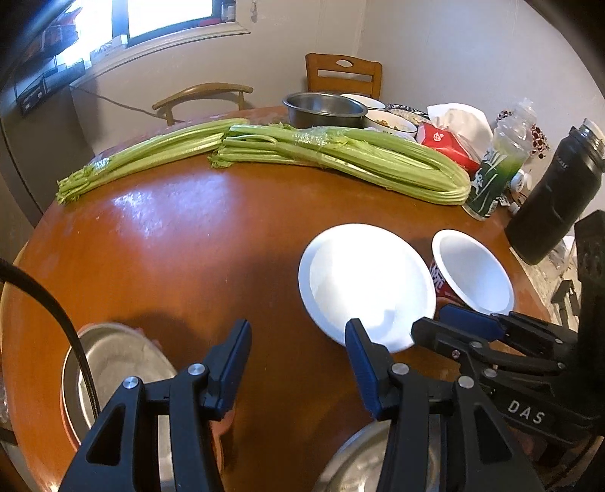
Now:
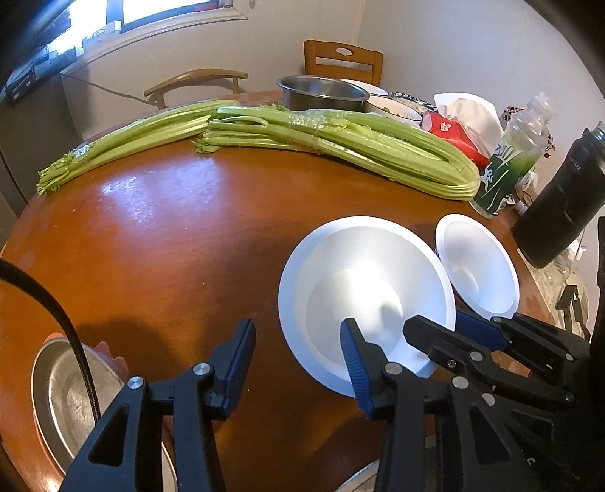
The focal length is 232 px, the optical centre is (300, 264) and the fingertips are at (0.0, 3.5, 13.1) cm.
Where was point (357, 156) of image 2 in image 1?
[357, 169]
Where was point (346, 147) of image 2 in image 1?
[347, 161]
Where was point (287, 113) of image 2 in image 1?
[294, 132]
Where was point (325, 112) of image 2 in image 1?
[327, 129]
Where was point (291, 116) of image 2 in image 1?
[297, 134]
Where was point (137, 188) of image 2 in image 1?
[159, 199]
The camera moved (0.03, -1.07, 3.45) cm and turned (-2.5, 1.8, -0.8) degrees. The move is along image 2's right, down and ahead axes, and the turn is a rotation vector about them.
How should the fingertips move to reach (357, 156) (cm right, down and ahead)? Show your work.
In image 1: (357, 169)
Lens distortion: too large to triangulate
Depth ≈ 25.7 cm
Right of the camera ≈ 7.0 cm
Down from the camera ≈ -13.3 cm
From the fingertips = (right, down, depth) - fingertips = (7.0, -13.3, 25.7) - (0.0, 3.5, 13.1) = (7.0, -16.8, 12.6) cm
Is that point where the fingertips would close? no
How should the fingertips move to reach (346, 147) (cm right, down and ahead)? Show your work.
In image 1: (347, 161)
Lens distortion: too large to triangulate
Depth ≈ 25.4 cm
Right of the camera ≈ 5.6 cm
Down from the camera ≈ -14.3 cm
From the fingertips = (right, down, depth) - fingertips = (5.6, -14.3, 25.4) - (0.0, 3.5, 13.1) = (5.6, -17.8, 12.3) cm
Is that point where the fingertips would close? no
